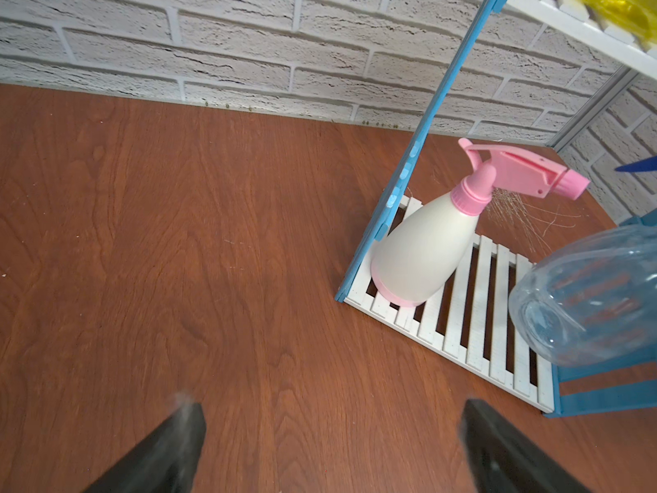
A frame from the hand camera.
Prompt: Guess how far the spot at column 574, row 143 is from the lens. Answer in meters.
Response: 0.706 meters

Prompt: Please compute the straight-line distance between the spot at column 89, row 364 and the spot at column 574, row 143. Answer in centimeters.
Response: 102.9 centimeters

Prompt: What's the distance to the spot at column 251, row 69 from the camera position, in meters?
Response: 0.483 meters

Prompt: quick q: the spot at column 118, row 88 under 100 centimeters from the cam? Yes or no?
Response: Yes

